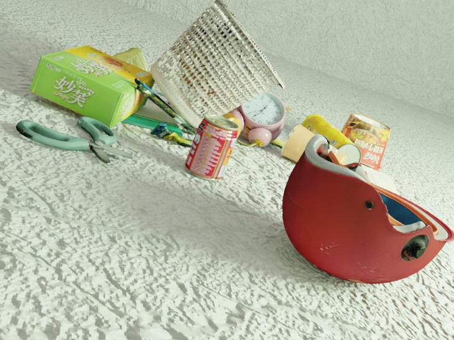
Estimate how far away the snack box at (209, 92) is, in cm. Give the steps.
Opposite edges: (182, 92), (233, 92)
True span parallel to the image plane ≈ 13.1 cm
Span in pixels = 233 − 182 = 51 px
Focal length ≈ 570 px
Distance = focal length × true span / span in pixels = 570 × 13.1 / 51 = 146.4 cm
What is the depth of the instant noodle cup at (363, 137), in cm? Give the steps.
Opposite edges: (341, 131), (385, 149)
True span parallel to the image plane ≈ 12.0 cm
Span in pixels = √((385 − 341)² + (149 − 131)²) = 48 px
Distance = focal length × true span / span in pixels = 570 × 12.0 / 48 = 142.5 cm
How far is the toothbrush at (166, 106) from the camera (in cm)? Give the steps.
Opposite edges: (135, 80), (192, 134)
True span parallel to the image plane ≈ 14.7 cm
Span in pixels = √((192 − 135)² + (134 − 80)²) = 79 px
Distance = focal length × true span / span in pixels = 570 × 14.7 / 79 = 106.1 cm
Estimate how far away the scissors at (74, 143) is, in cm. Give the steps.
Opposite edges: (16, 123), (133, 157)
True span parallel to the image plane ≈ 18.2 cm
Span in pixels = √((133 − 16)² + (157 − 123)²) = 122 px
Distance = focal length × true span / span in pixels = 570 × 18.2 / 122 = 85.0 cm
